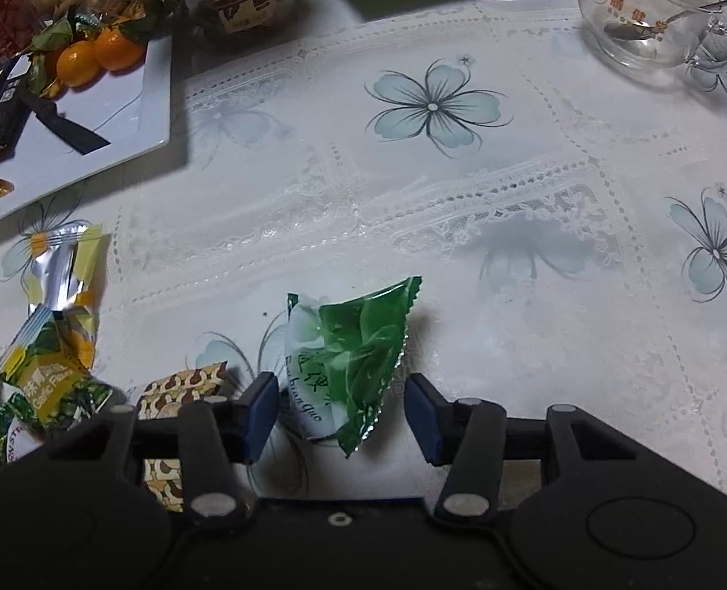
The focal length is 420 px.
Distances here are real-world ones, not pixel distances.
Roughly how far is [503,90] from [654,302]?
14.5 centimetres

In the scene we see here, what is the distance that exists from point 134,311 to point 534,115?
23.9cm

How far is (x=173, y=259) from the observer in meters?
0.20

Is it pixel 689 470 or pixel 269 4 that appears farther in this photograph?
pixel 269 4

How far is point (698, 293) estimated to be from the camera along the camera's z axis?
172 millimetres

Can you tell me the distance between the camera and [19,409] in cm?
15.8

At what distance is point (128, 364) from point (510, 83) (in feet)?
0.85

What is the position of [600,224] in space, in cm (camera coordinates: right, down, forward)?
(11.8, -3.4, 18.9)

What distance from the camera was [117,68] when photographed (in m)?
0.25

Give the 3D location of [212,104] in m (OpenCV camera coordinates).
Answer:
(-0.093, -0.118, 0.237)

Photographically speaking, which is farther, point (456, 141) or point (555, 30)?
point (555, 30)

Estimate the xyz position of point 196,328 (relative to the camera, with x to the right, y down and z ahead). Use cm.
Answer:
(-7.7, 1.6, 18.9)

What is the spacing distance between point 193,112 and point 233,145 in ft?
0.15

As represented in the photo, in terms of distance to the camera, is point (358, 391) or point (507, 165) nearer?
point (358, 391)

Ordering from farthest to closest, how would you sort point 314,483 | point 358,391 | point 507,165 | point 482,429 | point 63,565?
point 507,165 → point 314,483 → point 358,391 → point 482,429 → point 63,565

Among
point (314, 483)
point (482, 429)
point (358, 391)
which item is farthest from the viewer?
point (314, 483)

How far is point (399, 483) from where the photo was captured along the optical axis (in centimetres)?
16.0

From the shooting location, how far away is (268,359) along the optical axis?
18.2 cm

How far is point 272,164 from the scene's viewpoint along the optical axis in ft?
0.71

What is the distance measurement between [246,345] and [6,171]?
0.26 metres

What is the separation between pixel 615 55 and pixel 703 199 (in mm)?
119

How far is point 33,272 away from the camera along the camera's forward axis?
0.19m

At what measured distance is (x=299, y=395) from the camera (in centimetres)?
14.7
